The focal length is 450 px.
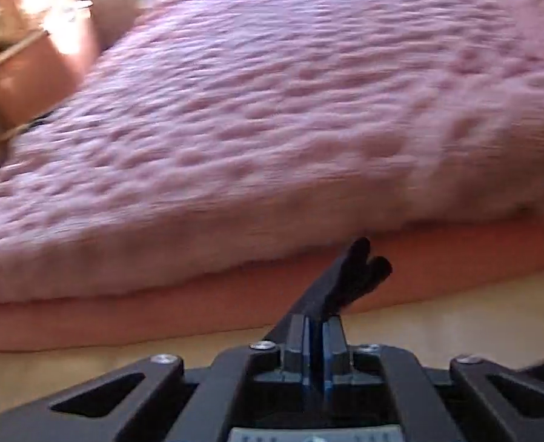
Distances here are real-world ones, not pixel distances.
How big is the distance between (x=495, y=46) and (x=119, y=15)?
191.3 centimetres

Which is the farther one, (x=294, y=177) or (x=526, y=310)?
(x=294, y=177)

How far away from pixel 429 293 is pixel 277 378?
398mm

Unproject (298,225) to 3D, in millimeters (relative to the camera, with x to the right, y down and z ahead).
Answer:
(30, 5, 508)

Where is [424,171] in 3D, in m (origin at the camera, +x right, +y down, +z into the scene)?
(0.162, -0.053, 0.465)

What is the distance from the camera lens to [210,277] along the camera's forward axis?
0.563 meters

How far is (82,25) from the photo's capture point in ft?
6.281

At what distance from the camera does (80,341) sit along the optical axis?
1.963 ft

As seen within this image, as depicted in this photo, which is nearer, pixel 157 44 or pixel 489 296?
pixel 489 296

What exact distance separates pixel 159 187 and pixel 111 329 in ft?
0.673

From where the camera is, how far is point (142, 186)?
608 millimetres

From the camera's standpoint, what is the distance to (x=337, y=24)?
97.2 centimetres

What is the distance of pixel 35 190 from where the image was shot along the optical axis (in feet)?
2.662

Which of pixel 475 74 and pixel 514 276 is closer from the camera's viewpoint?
pixel 514 276

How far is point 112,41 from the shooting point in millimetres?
2089

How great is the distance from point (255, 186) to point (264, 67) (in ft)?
1.477

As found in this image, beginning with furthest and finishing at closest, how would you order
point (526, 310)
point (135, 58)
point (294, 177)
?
point (135, 58) → point (294, 177) → point (526, 310)

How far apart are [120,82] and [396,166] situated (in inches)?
41.27

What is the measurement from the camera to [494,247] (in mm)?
452

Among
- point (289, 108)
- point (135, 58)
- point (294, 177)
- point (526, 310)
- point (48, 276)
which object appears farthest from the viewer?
point (135, 58)

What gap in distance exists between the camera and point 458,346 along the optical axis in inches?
15.37

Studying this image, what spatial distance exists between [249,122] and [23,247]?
40.4cm

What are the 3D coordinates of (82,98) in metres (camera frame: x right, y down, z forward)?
(-0.624, -0.392, 1.350)
